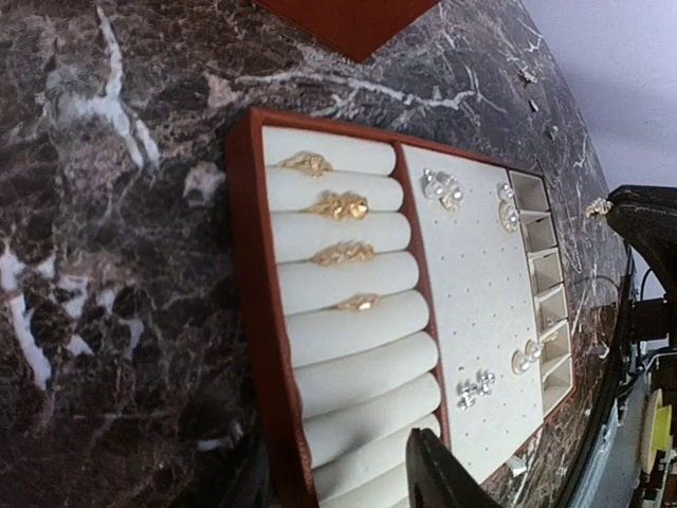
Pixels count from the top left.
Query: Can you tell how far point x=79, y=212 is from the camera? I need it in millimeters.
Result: around 87 mm
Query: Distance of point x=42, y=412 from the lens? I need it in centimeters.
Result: around 7.1 cm
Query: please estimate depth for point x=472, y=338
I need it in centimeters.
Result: around 13.8 cm
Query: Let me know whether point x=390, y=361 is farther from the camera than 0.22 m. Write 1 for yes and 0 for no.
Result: 0
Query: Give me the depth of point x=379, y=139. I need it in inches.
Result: around 5.0 in
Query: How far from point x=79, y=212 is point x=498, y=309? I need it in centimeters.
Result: around 16.8 cm
